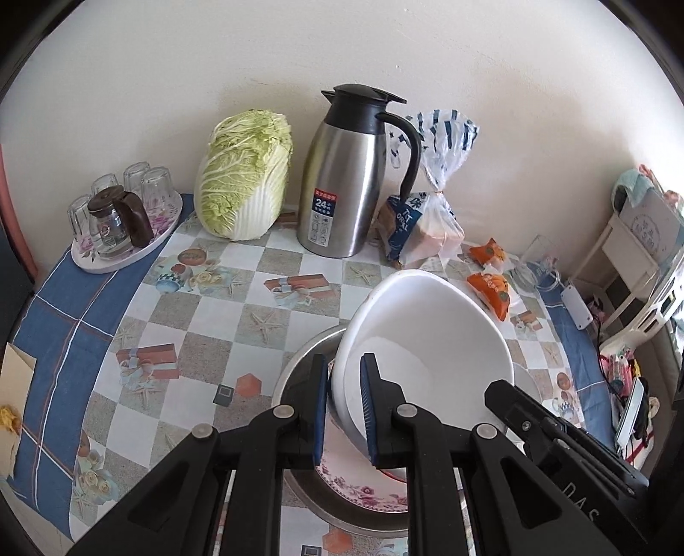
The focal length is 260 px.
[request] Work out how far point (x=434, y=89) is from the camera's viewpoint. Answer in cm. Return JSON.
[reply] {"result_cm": 33.1}
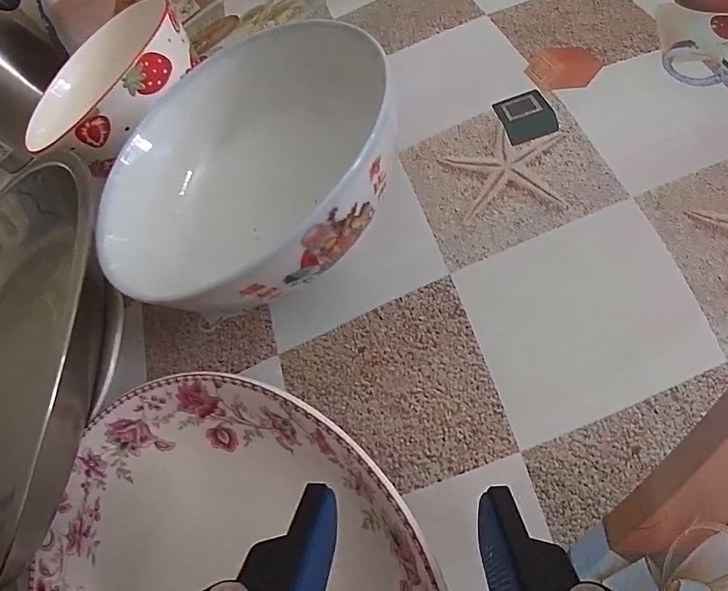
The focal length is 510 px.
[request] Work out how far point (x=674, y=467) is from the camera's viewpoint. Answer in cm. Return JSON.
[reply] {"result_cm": 11.2}
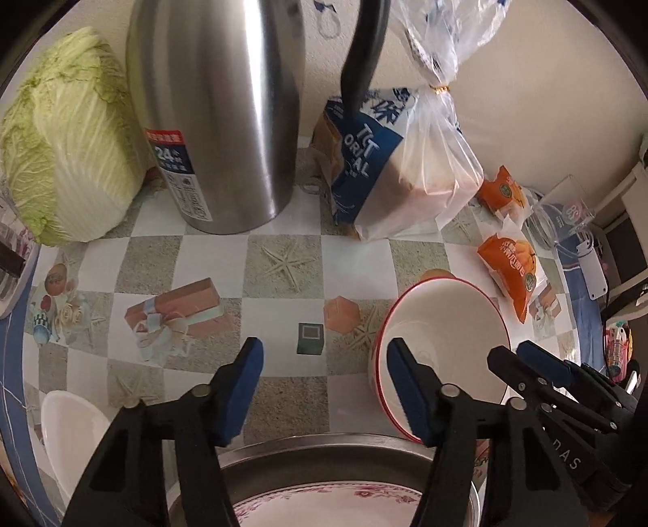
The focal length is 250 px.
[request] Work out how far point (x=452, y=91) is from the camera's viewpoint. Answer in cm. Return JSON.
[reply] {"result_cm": 20.3}
